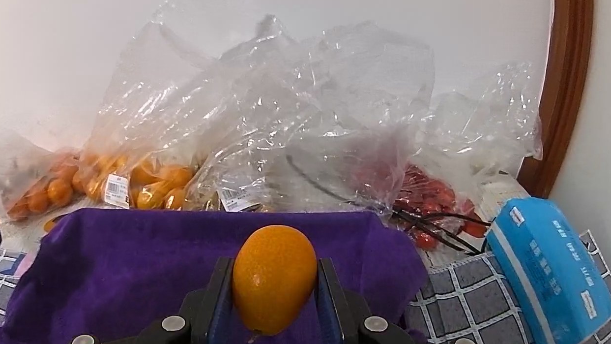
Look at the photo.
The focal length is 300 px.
Toward the blue tissue pack: must the oval orange fruit at pixel (275, 266) shift left or right in the frame?

Right.

Does the oval orange fruit at pixel (275, 266) come in wider than 0.064 m?

No.

to bring the blue tissue pack to the oval orange fruit at pixel (275, 266), closer to camera or farther from camera?

Closer.

